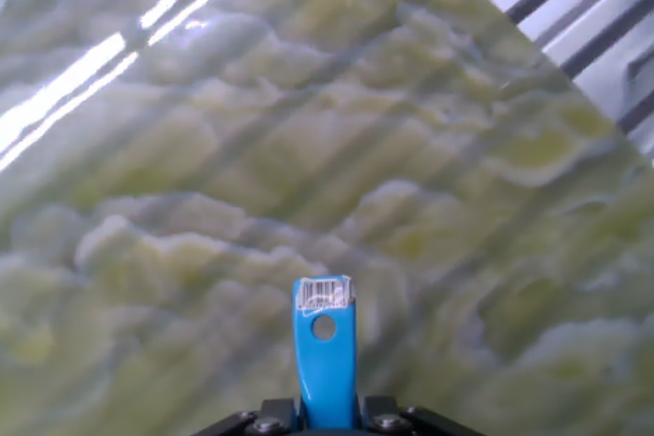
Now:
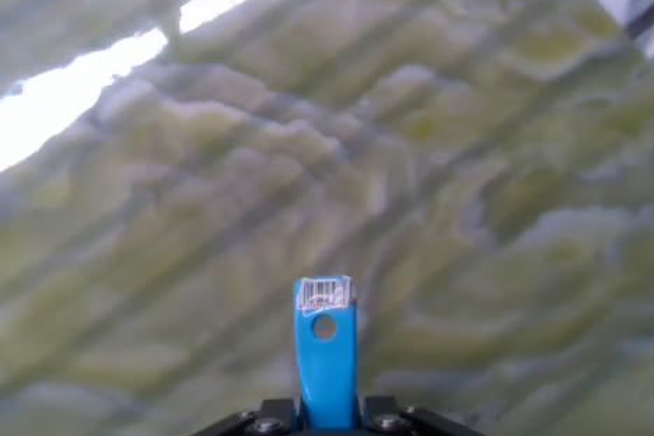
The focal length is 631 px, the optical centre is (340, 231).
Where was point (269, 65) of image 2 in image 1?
[248, 189]
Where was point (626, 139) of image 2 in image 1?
[625, 242]
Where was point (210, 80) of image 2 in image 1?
[187, 211]
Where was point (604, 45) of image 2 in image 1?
[596, 145]
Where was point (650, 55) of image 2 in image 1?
[645, 151]
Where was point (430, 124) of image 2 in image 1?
[419, 240]
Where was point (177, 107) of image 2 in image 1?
[155, 242]
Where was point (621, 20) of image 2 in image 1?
[612, 116]
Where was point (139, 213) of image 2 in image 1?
[120, 361]
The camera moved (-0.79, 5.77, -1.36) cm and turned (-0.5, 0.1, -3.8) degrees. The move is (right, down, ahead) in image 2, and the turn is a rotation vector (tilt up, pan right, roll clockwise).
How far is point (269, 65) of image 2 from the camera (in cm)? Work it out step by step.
Same point in image 1: (248, 189)
Lens distortion: small
Without the rotation = (248, 189) rotated by (0.5, -0.1, 3.8) degrees = (250, 177)
Shift in y = 177 - 65 = 112 px
Pixels from centre = 177 - 231 = -54 px
Depth = (focal length * move down - pixels from centre * move ahead) / shift = (631 * 5.77 - (-54) * (-1.36)) / 112 = (3640.87 - 73.44) / 112 = 3567.43 / 112 = 31.9 cm
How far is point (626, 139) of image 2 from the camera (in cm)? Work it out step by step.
Same point in image 1: (625, 242)
Lens distortion: small
Without the rotation = (625, 242) rotated by (0.5, -0.1, 3.8) degrees = (622, 255)
Shift in y = 255 - 139 = 116 px
Pixels from centre = 255 - 231 = 24 px
Depth = (focal length * move down - pixels from centre * move ahead) / shift = (631 * 5.77 - 24 * (-1.36)) / 116 = (3640.87 - (-32.64)) / 116 = 3673.51 / 116 = 31.7 cm
